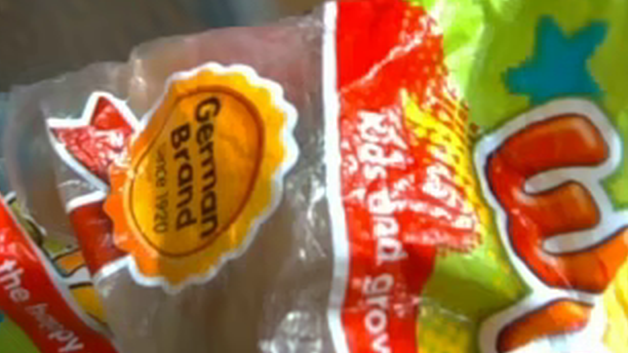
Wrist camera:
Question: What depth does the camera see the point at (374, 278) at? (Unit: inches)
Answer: Roughly 3.0 inches.

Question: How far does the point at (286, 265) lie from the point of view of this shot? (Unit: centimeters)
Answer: About 7.5 centimeters from the camera.

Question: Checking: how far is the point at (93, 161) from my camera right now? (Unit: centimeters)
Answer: The camera is 8.5 centimeters from the point at (93, 161).

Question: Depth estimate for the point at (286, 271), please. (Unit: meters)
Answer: 0.075 meters from the camera.

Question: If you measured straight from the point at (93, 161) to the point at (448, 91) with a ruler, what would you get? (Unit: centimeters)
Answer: Approximately 4.6 centimeters.

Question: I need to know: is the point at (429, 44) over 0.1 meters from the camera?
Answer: no

